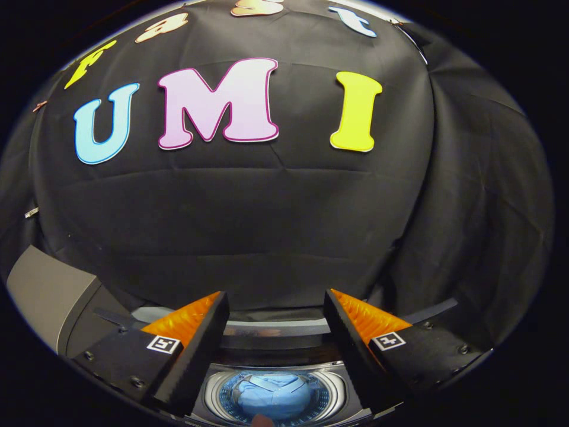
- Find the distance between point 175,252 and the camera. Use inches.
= 24.5
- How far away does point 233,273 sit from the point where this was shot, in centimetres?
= 69.7
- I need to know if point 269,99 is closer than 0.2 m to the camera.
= No.
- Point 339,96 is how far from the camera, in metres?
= 0.465
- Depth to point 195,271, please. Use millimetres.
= 670
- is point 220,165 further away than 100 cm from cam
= No.
